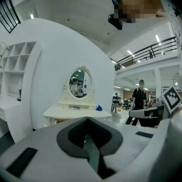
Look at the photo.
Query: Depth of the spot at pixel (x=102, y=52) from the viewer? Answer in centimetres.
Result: Estimated at 129.6 centimetres.
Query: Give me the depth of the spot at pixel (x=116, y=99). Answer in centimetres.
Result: That's 403.2 centimetres.
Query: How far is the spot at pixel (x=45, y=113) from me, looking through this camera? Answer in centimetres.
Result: Around 49.2 centimetres.
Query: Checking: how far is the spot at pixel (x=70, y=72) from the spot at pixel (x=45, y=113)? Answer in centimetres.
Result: The distance is about 82.3 centimetres.
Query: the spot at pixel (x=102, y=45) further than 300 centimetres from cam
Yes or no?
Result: yes
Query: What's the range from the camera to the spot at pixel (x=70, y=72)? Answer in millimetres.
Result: The spot at pixel (x=70, y=72) sits about 983 millimetres away.
